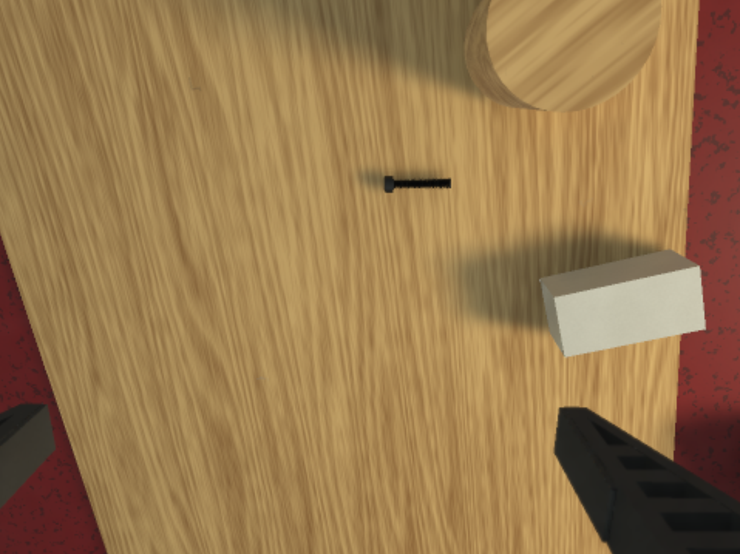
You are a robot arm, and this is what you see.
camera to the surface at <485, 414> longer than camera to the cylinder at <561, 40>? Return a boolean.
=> true
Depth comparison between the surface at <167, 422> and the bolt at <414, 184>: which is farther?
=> the surface at <167, 422>
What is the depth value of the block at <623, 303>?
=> 188 millimeters
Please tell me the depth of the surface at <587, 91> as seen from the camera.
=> 138 millimeters
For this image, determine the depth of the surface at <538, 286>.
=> 210 millimeters
